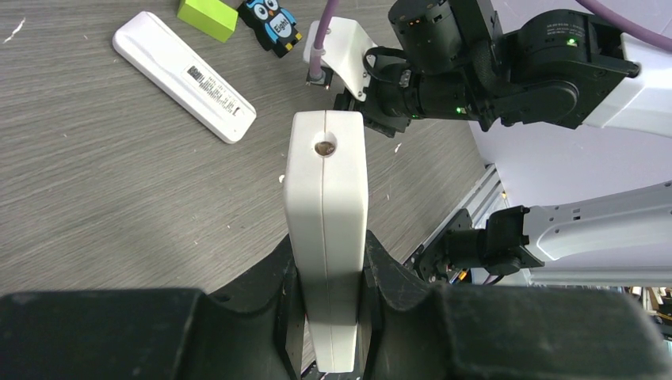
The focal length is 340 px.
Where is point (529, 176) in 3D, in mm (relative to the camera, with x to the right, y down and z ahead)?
(426, -31, 748)

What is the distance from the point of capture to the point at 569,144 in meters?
0.673

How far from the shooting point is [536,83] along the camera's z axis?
25.7 cm

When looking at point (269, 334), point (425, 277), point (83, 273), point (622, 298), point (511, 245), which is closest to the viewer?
point (622, 298)

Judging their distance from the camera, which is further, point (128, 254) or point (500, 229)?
point (500, 229)

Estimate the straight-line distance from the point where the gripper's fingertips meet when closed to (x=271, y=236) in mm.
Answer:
222

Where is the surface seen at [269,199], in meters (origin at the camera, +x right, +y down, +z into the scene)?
(-0.071, 0.010, 0.366)

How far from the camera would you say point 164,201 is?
29.4 centimetres

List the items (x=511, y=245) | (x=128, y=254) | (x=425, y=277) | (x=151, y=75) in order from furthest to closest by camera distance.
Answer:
(x=425, y=277) > (x=511, y=245) > (x=151, y=75) > (x=128, y=254)

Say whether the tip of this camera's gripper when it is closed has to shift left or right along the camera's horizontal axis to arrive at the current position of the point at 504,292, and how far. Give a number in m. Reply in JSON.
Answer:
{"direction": "right", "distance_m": 0.020}

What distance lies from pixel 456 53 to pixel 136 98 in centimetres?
27.0

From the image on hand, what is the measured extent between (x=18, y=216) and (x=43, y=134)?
0.198 ft

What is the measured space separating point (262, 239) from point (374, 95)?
0.626ft

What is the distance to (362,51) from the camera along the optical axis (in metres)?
0.334

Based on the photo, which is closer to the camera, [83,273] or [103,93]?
[83,273]

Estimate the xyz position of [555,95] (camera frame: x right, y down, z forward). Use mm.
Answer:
(162, -70, 250)

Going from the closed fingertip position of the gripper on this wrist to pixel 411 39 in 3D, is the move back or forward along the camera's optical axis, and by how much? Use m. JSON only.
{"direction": "forward", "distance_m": 0.117}

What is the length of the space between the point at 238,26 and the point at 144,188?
8.25 inches

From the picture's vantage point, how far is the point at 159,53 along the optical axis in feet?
0.962

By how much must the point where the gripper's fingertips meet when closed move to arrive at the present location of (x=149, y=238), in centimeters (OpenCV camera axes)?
(-15.1, 2.1, 13.1)

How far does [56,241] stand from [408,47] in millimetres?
300

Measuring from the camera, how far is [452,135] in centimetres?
68.1

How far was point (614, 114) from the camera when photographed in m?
0.260

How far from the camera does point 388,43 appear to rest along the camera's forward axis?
0.580 meters

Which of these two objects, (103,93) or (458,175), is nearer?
(103,93)

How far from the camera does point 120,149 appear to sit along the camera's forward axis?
0.278m
